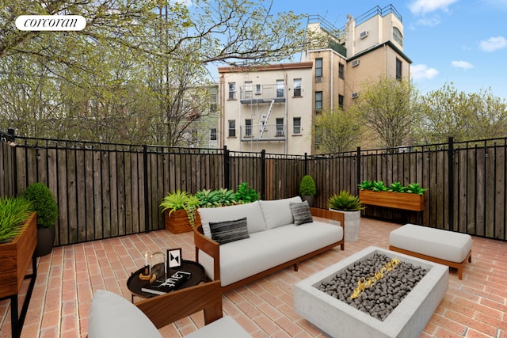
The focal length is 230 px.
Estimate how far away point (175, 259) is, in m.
2.438
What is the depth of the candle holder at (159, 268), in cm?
225.8
